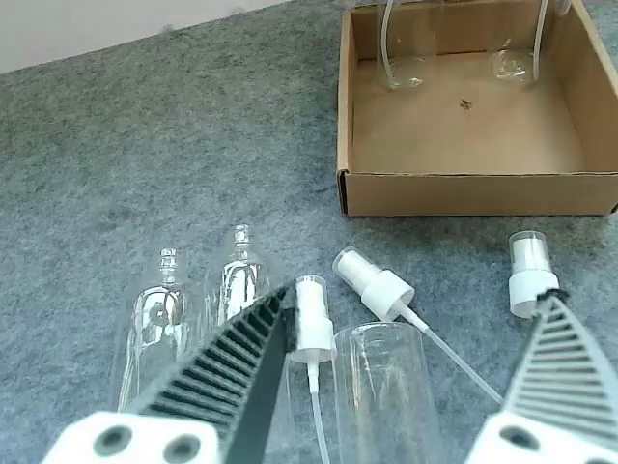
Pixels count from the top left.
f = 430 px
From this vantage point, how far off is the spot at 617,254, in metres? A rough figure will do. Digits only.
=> 0.23
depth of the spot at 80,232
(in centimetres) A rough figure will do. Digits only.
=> 28
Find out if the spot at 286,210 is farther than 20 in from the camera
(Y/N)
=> N
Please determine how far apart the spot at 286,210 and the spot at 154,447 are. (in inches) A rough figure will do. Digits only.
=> 8
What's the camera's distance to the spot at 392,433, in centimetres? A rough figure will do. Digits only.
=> 20
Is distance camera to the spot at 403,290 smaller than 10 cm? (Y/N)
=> N
